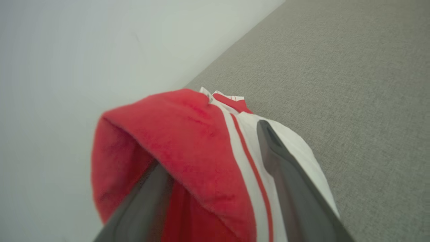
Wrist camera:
estimated depth of the seat at (335, 67) - 24.1 cm
the point at (313, 84) distance from viewpoint - 23.7 cm
depth reading for the point at (298, 123) - 21.1 cm
the point at (314, 105) rearward offset from the point at (389, 135) - 5.3 cm
the point at (79, 112) vs the point at (113, 11) nearer - The point at (113, 11)
the point at (40, 230) depth from viewpoint - 40.3 cm
